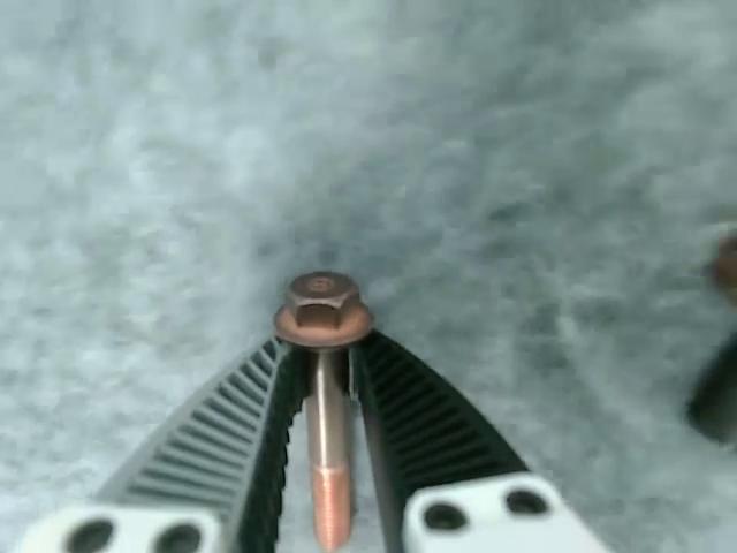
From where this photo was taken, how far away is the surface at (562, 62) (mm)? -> 113
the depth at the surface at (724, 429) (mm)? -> 134
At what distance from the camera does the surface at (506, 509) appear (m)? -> 0.076
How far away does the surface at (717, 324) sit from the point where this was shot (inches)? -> 5.2
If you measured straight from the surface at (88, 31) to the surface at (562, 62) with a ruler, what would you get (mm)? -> 101
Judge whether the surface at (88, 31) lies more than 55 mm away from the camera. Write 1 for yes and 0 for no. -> 1
